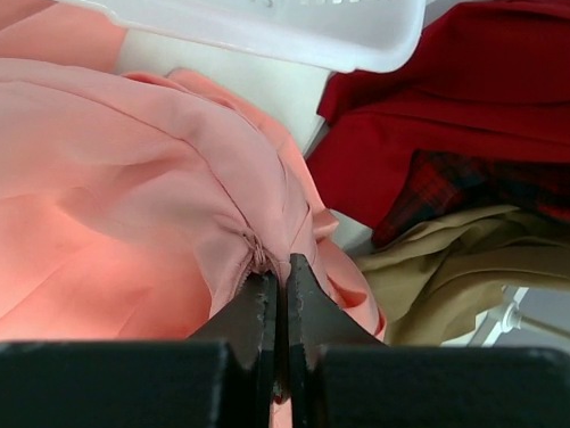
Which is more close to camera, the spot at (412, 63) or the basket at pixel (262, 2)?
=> the basket at pixel (262, 2)
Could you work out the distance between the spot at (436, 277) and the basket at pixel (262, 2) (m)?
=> ~0.330 meters
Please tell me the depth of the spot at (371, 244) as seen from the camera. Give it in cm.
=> ~48.5 centimeters
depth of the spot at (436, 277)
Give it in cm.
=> ~48.4 centimeters
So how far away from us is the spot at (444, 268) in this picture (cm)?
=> ~47.9 centimeters
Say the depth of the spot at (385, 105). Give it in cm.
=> ~38.0 centimeters
